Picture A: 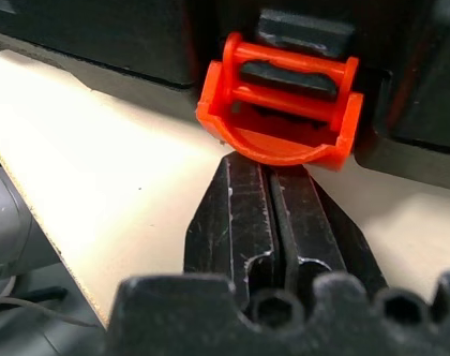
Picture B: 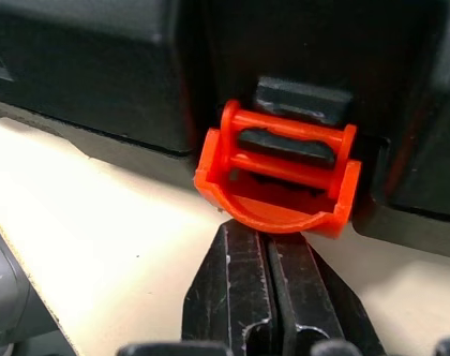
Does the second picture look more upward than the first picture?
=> Yes
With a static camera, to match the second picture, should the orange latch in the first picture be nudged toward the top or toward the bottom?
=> Toward the bottom
